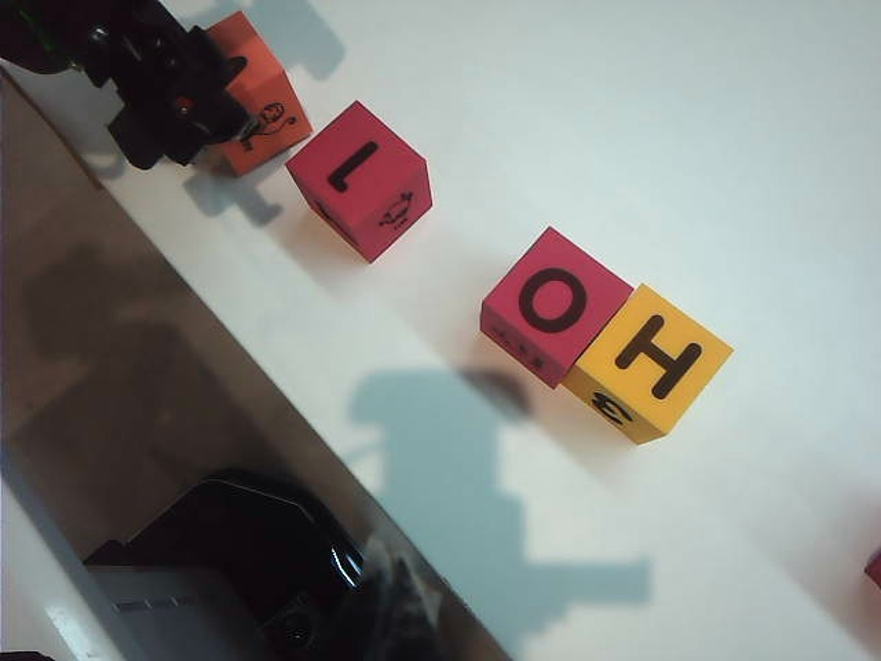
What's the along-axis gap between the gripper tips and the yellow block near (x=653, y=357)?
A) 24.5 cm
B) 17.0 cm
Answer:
B)
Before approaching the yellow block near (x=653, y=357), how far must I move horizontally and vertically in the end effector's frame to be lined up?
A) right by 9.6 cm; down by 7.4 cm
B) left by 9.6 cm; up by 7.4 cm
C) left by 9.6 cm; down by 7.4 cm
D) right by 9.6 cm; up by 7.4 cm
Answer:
A)
